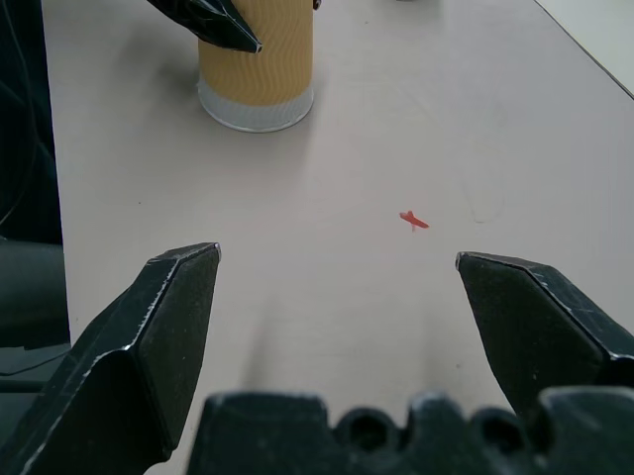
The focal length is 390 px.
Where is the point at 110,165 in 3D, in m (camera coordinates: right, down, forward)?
(-0.108, -0.038, 0.209)

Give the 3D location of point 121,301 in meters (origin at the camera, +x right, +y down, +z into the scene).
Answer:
(-0.032, 0.011, 0.065)

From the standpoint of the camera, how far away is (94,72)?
0.807 feet

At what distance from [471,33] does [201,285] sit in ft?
1.128

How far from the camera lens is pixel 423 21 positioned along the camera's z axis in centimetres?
32.9

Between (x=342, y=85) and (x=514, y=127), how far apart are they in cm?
12.2

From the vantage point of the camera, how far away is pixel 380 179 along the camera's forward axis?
22.5 centimetres

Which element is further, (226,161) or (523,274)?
(226,161)

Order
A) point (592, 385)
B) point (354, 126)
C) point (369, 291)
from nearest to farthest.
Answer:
point (592, 385), point (369, 291), point (354, 126)

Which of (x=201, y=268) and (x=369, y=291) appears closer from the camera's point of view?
(x=201, y=268)

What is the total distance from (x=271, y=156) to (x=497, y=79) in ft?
0.634

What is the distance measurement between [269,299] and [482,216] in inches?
5.08

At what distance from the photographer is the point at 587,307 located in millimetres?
66

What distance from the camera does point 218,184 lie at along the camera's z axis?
210 mm

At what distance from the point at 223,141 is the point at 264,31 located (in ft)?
0.212

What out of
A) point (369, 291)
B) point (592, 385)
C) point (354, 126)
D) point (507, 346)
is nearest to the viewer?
point (592, 385)

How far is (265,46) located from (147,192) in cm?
9.7

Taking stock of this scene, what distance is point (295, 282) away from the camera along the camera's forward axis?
182 millimetres

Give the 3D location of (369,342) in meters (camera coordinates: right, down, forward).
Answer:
(0.025, 0.046, 0.169)

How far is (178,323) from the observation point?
7.2 cm

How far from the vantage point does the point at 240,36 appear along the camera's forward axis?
0.186 meters

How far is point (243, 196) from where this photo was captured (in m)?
0.208

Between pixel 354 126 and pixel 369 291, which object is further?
pixel 354 126
